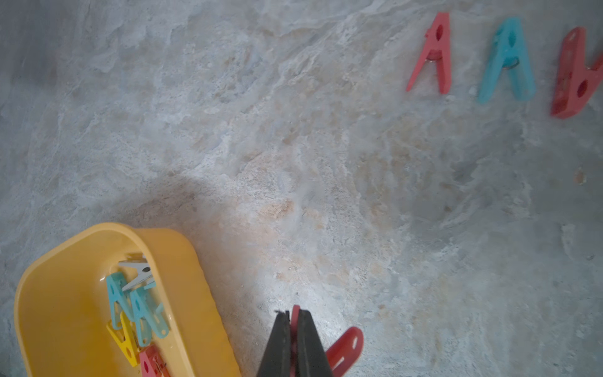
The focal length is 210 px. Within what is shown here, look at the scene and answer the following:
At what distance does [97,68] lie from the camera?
26.1 cm

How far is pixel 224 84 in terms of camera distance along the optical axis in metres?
0.218

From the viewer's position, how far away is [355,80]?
188 millimetres

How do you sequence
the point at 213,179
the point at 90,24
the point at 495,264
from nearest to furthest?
the point at 495,264 < the point at 213,179 < the point at 90,24

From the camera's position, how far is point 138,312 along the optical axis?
0.218 m

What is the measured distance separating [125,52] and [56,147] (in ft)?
0.488

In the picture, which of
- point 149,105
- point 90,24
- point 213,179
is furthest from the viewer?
point 90,24

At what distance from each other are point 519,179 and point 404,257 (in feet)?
0.327

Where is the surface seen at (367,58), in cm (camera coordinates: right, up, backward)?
(6.6, 11.5, -18.6)

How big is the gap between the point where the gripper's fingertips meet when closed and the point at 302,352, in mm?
26

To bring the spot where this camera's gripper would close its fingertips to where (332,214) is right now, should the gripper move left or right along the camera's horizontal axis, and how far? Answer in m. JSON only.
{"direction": "right", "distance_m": 0.036}

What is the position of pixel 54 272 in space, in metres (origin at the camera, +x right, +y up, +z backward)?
(-0.223, -0.064, -0.197)

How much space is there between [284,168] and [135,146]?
18.2 centimetres

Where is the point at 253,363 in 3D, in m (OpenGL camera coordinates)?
(-0.038, -0.151, -0.208)

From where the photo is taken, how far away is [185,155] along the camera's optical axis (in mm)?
229

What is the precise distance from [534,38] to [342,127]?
150 mm

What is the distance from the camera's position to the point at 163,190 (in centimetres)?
23.5

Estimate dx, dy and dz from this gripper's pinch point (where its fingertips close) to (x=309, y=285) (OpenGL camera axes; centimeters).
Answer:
(1.5, -2.4, -10.1)

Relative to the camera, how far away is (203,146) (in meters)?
0.223

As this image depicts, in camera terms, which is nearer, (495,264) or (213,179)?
(495,264)

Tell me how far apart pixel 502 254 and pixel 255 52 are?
0.269 m

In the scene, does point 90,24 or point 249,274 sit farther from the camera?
point 90,24

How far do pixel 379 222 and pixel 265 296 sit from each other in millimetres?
125

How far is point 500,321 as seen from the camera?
0.533 ft

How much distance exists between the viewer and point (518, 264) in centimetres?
16.0

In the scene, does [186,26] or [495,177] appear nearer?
[495,177]

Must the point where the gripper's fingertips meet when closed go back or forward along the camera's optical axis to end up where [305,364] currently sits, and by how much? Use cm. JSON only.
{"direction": "back", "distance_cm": 3.0}
